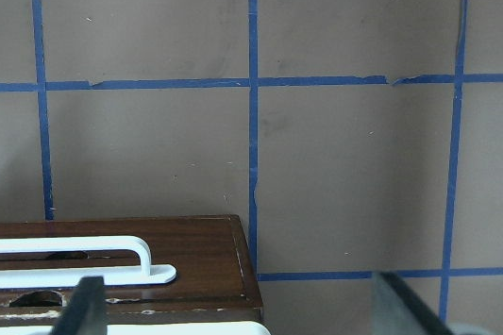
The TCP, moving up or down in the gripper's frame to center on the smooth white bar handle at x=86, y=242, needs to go 6.2 centimetres down.
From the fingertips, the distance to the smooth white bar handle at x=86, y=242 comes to 24.1 centimetres.
